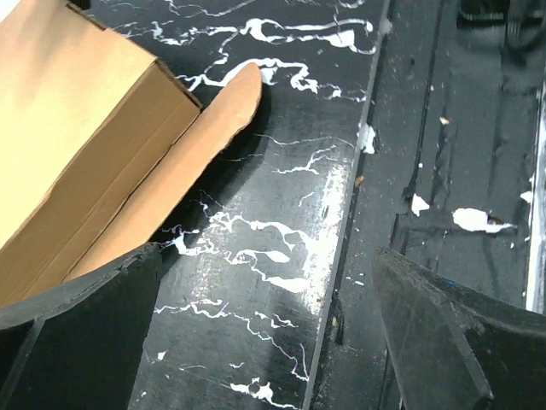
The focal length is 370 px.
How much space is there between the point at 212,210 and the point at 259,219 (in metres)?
0.037

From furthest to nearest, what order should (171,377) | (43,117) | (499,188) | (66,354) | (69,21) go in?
(69,21), (43,117), (171,377), (499,188), (66,354)

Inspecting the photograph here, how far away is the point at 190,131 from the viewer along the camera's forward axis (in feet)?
0.918

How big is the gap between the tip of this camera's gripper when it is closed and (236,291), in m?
0.095

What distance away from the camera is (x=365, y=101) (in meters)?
0.248

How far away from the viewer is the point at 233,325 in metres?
0.228

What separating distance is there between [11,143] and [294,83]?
20.5 cm

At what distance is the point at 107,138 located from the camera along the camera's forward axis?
0.783ft

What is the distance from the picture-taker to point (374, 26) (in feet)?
0.867

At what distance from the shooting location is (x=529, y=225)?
0.640 feet

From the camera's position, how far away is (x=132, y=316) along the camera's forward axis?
4.62 inches

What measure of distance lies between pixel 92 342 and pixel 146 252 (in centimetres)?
4.4

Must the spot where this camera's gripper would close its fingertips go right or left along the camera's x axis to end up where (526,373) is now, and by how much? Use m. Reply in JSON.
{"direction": "right", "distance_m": 0.044}

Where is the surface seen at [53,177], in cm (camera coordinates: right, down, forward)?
(-13.9, -1.7, 23.1)

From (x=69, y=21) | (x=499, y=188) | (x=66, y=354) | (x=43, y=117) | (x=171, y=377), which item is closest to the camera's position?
(x=66, y=354)

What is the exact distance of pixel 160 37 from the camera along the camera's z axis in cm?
33.3

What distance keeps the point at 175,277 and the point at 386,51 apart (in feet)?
0.720

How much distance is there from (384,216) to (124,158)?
0.591 feet

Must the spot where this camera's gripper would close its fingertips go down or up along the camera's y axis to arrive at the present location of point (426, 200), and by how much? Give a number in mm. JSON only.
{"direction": "up", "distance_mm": 22}

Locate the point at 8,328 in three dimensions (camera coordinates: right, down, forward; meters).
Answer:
(-0.047, 0.022, 0.064)

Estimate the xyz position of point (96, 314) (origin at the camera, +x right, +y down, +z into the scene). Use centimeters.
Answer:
(-4.5, 2.8, 9.3)

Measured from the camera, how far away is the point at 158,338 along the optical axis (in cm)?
24.2

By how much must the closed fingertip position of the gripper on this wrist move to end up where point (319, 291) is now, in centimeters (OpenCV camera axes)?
(3.0, 3.2, 6.9)

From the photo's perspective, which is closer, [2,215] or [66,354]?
[66,354]

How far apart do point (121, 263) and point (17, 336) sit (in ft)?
0.173

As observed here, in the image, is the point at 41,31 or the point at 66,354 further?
the point at 41,31

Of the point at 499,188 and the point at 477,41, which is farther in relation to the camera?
the point at 477,41
